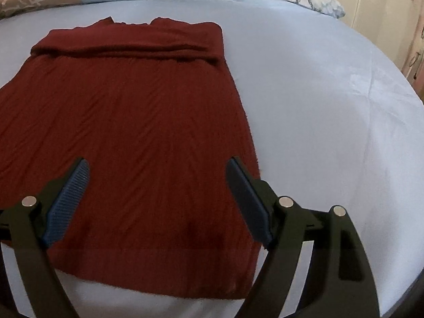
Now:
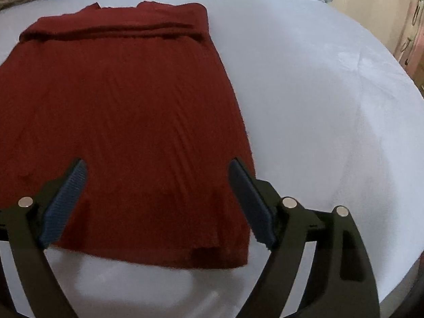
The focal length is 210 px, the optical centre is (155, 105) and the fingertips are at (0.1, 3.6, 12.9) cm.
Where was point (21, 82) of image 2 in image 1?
[32, 102]
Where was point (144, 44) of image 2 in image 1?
[158, 67]
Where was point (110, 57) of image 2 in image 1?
[122, 79]
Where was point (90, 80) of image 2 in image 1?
[101, 103]
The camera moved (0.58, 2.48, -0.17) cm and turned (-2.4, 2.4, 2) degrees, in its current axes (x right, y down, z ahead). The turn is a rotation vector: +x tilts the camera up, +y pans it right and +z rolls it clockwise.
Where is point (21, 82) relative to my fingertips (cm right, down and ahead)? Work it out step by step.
Same point in image 1: (32, 102)
Lens distortion: too large to triangulate
Depth ≈ 27.1 cm
Right of the camera ≈ -20.2 cm
Down from the camera ≈ -3.5 cm
Offset = (right, down, depth) - fingertips = (-20.2, -3.5, 27.1) - (0.1, 3.6, 12.9) = (-20.3, -7.1, 14.2) cm
Would closing now pinch that exact spot? no
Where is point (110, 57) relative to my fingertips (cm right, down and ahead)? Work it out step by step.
Same point in image 1: (122, 79)
Lens distortion: too large to triangulate
Depth ≈ 31.0 cm
Right of the camera ≈ -6.8 cm
Down from the camera ≈ -7.3 cm
Offset = (right, down, depth) - fingertips = (-6.8, -7.3, 31.0) - (0.1, 3.6, 12.9) = (-6.9, -10.9, 18.1) cm
Would closing now pinch that exact spot? no
